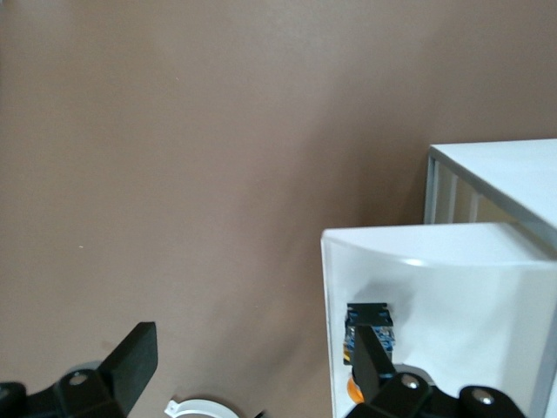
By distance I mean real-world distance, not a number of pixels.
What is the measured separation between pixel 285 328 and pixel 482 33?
0.493 m

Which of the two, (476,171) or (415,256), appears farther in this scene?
(476,171)

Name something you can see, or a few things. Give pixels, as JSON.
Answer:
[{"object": "button", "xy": [371, 320]}]

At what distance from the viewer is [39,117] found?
0.473 m

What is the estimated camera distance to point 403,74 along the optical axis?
1.306 ft

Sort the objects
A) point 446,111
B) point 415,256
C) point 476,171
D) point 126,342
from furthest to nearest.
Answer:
point 446,111 > point 476,171 > point 415,256 > point 126,342

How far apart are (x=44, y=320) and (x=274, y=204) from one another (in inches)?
20.06

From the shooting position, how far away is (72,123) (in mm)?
471

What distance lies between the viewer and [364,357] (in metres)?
0.128

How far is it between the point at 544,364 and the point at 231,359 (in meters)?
0.492

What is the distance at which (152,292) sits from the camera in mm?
571

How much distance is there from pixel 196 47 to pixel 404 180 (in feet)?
1.035

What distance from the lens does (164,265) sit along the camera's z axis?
0.547 m

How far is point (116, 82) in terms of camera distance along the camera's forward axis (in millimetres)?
442

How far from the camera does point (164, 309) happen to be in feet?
1.913

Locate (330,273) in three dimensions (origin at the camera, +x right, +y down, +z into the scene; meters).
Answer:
(0.039, 0.050, 0.265)

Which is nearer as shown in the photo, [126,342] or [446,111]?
[126,342]

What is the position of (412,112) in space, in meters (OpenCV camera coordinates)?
(0.162, -0.120, 0.413)
